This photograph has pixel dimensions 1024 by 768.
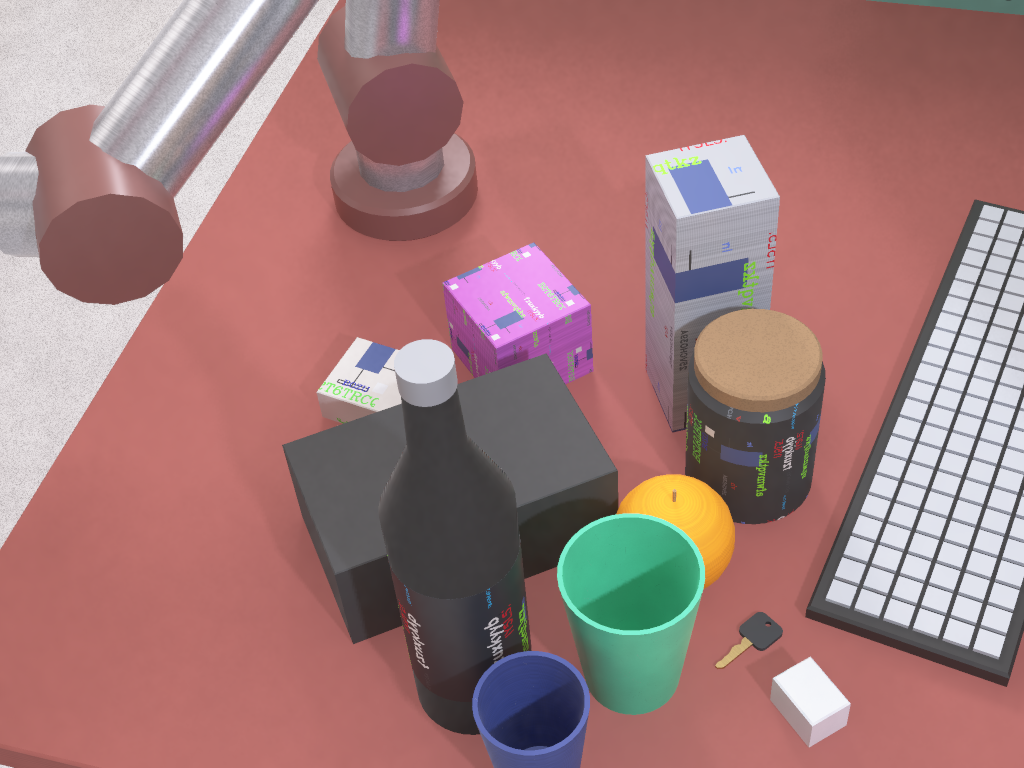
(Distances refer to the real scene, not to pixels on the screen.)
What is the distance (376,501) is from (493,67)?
0.588 m

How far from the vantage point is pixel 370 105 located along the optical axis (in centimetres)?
113.6

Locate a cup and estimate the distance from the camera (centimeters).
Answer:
(631, 595), 93.4 centimeters

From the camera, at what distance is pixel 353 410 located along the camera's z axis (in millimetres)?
1083

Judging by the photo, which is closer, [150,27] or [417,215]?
[417,215]

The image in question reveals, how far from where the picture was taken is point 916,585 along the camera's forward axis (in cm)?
95.3

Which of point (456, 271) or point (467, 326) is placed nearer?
point (467, 326)

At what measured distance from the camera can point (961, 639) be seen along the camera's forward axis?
92.4 cm

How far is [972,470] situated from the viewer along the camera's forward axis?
1013mm

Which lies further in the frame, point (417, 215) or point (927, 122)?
point (927, 122)

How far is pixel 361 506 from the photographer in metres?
0.946

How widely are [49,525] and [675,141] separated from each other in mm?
623

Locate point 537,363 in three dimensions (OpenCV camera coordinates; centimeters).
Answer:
(1.8, -1.4, 102.1)

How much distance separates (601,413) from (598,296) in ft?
0.408

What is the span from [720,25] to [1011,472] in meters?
0.592

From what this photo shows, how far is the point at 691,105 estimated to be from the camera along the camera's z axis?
1.336m

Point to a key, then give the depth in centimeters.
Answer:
[753, 637], 95.1 centimeters

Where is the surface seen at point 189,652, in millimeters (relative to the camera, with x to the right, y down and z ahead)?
(-214, 178, 976)

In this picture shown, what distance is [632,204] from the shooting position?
1249 millimetres
